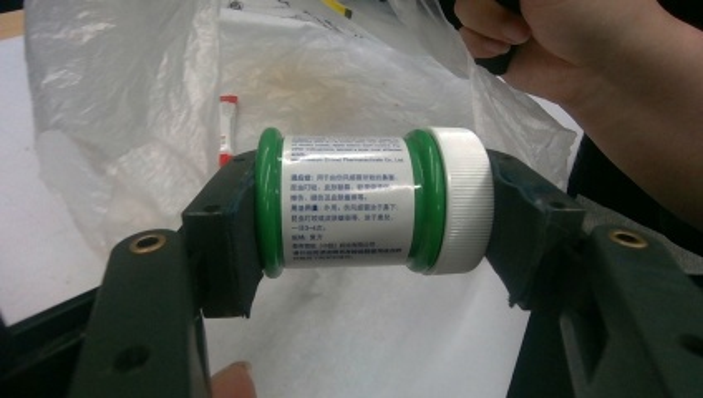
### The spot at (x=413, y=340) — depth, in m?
0.203 metres

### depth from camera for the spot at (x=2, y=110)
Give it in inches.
10.5 inches

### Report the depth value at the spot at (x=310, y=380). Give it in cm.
18.1 centimetres

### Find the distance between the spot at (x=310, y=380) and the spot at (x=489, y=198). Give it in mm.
140 millimetres

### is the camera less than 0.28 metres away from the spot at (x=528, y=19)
Yes

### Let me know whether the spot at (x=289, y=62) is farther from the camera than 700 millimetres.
No

